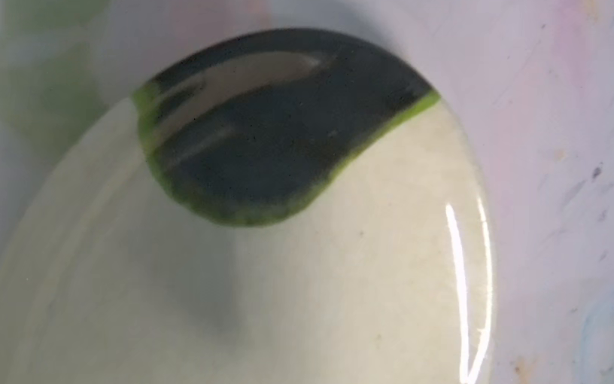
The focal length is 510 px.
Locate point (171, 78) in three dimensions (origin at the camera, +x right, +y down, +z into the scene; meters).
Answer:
(-0.028, -0.022, 0.101)

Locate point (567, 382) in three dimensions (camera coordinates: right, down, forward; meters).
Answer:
(0.103, 0.077, 0.262)

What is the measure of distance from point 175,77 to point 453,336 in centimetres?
13.2

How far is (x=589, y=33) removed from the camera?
0.23 m

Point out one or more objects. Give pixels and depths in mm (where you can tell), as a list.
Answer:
- cream plate [210, 350]: 115 mm
- black blotch [274, 132]

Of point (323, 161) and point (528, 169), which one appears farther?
point (528, 169)

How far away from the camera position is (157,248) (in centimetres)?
10.2

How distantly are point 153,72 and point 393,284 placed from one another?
0.09 m

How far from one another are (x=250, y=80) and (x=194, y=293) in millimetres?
46

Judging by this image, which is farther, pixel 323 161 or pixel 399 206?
pixel 399 206

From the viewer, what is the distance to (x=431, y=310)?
0.584 feet

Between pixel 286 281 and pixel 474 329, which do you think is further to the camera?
pixel 474 329

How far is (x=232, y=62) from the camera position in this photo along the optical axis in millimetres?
110

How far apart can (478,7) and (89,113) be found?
130mm

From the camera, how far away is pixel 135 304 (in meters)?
0.10

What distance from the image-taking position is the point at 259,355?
126 millimetres

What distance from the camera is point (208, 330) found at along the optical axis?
4.48 inches

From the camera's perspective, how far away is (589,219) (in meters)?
0.25
